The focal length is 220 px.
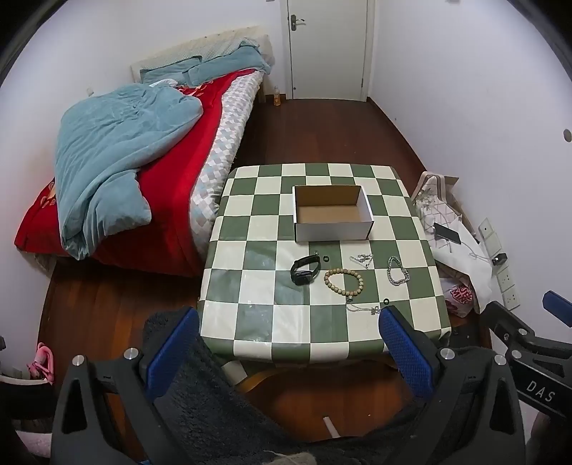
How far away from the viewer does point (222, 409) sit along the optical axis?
291 mm

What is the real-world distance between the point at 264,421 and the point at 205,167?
2.400 feet

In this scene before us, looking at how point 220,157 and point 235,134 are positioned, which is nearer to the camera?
point 220,157

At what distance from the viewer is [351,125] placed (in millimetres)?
1715

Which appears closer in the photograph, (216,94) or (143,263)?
(143,263)

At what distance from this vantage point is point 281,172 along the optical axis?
2.205ft

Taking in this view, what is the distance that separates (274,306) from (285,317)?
32mm

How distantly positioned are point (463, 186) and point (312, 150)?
3.456 ft

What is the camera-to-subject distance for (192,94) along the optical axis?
126.0 centimetres

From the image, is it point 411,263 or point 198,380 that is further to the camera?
point 411,263

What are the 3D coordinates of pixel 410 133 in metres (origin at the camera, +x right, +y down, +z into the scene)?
(0.953, -0.843, 1.350)

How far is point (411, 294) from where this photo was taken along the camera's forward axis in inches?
16.95

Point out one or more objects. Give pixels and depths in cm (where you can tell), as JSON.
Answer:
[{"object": "black watch", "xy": [304, 270], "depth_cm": 44.9}, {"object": "wooden bead bracelet", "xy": [344, 282]}, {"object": "thin necklace", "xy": [363, 308]}, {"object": "bed", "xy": [150, 150], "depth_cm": 62.7}, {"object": "silver chain bracelet", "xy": [397, 271]}, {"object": "white door", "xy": [327, 47]}]

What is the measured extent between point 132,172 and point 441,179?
1278 mm

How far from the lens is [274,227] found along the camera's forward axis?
0.551m

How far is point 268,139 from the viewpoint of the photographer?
1590 mm

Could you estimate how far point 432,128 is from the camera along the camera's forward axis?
105.1 centimetres

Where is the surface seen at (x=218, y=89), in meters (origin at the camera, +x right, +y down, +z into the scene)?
(-0.457, -1.021, 1.147)
